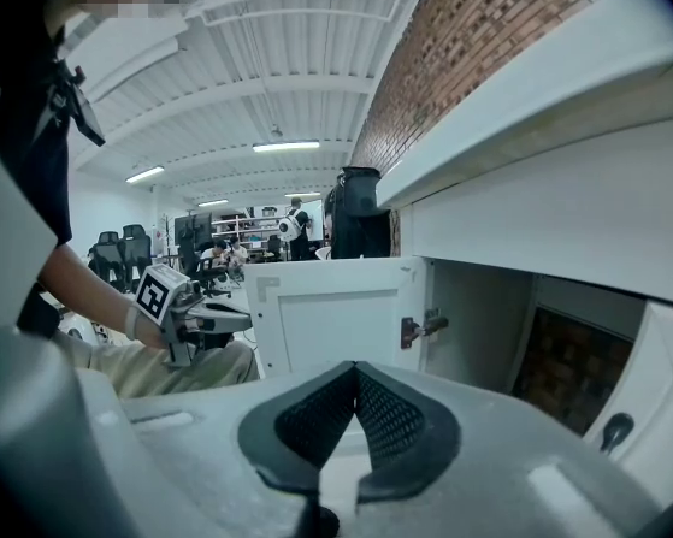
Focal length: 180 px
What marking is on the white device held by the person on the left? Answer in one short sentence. It has a black and white square marker, like a fiducial tag.
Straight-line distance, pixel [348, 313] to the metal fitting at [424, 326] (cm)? Approximately 14.4 cm.
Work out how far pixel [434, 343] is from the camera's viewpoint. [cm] Approximately 31.9 cm.
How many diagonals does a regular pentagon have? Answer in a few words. Five diagonals
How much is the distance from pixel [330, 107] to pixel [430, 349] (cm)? Approximately 348.7 cm.
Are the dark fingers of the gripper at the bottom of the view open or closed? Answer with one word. Closed
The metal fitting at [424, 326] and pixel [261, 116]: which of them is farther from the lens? Pixel [261, 116].
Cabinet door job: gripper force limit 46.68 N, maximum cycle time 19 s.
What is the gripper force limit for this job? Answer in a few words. 46.68 N
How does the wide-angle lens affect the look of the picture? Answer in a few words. It curves straight lines, like a fisheye
